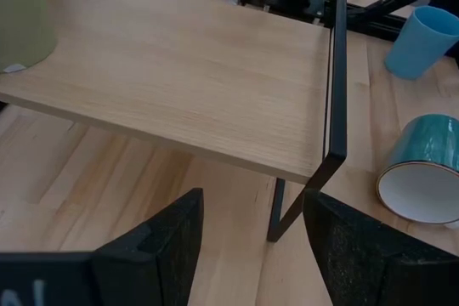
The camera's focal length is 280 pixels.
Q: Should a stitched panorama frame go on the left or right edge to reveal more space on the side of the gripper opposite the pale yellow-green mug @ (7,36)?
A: right
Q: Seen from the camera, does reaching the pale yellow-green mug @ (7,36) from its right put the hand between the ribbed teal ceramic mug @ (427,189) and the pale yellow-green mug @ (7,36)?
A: yes
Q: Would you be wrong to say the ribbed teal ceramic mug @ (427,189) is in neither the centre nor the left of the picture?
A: no
